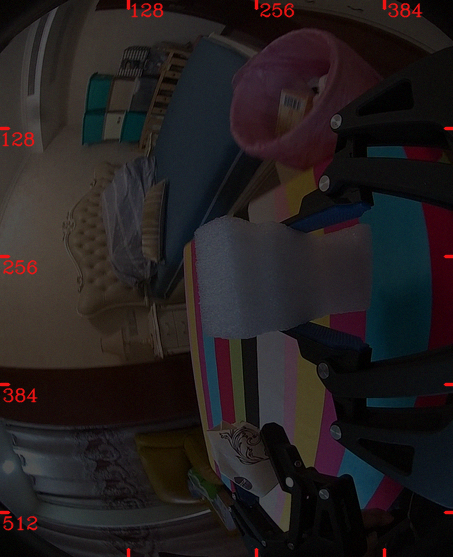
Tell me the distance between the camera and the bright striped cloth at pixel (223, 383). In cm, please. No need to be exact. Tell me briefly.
About 41 centimeters.
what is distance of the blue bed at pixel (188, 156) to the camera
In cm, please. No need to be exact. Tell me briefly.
Estimated at 93 centimeters.
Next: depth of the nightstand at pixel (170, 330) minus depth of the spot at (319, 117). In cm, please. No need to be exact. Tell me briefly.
152 centimeters behind.
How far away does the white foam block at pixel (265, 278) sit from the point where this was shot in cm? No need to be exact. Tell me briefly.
Looks like 9 centimeters.
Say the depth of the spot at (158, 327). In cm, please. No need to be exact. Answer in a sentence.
It's 165 centimeters away.
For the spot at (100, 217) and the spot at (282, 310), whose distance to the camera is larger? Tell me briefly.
Farther: the spot at (100, 217)
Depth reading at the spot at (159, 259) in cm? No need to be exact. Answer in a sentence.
The spot at (159, 259) sits about 132 centimeters away.
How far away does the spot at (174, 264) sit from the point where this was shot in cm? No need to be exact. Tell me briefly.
Looks like 135 centimeters.
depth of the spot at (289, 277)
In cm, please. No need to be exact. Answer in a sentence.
The camera is 10 centimeters from the spot at (289, 277).
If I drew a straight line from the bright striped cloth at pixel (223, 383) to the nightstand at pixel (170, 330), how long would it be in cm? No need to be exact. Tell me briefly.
Roughly 137 centimeters.
